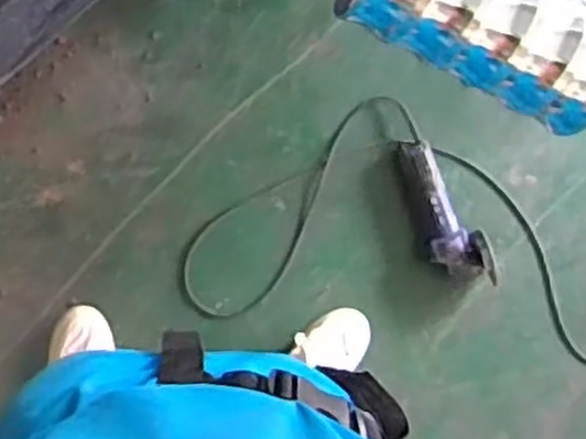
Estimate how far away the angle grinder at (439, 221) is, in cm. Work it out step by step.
Opposite edges: (403, 141), (491, 284)
Actual span ≈ 30.6 cm
Apparent span = sqrt((491 - 403)^2 + (284 - 141)^2) = 168 px
Focal length ≈ 830 px
Distance from the camera = focal length * actual span / apparent span = 830 * 30.6 / 168 = 151.2 cm
